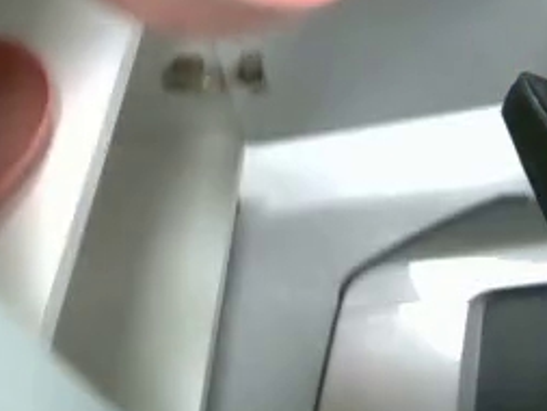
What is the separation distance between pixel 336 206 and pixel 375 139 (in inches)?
4.59

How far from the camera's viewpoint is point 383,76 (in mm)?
728

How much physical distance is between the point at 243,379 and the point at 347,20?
38.9cm

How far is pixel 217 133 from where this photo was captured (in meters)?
0.780

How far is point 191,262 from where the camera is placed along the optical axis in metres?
0.728

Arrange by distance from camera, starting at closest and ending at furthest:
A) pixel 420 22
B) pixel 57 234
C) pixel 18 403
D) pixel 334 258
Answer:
pixel 18 403
pixel 57 234
pixel 420 22
pixel 334 258

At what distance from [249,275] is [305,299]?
73 mm

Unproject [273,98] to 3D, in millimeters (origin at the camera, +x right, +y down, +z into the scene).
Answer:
(-1, -112, 742)

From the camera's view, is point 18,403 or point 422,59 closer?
point 18,403

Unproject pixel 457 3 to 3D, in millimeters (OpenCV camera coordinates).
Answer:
(167, -186, 658)

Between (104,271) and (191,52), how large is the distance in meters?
0.240

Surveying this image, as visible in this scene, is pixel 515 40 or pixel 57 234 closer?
pixel 57 234

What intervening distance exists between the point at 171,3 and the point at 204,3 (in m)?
0.013

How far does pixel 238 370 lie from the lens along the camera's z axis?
78.3 centimetres

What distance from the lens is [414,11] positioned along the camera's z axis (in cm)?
66.4

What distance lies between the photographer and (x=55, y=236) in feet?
1.361

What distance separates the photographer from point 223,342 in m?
0.806

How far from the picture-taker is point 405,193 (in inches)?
35.15

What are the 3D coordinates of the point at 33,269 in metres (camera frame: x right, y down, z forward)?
(-0.139, 0.037, 0.404)

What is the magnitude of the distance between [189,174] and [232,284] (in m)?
0.147

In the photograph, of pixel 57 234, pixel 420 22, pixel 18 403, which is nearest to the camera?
pixel 18 403

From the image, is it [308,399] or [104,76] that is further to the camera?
[308,399]

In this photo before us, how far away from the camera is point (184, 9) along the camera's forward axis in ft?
0.877
